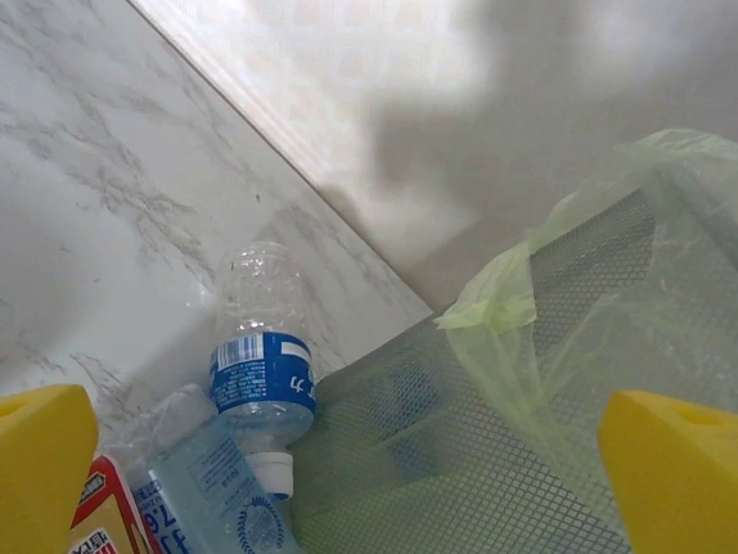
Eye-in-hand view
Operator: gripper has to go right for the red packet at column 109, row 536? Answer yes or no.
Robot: no
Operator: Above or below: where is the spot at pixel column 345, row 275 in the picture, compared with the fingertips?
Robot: above
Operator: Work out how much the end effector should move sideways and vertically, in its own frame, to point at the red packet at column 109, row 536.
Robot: 8.7 centimeters left, 10.7 centimeters down
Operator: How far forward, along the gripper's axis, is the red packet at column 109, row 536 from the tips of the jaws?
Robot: about 3.9 centimeters
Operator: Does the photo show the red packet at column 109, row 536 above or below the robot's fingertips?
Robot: below
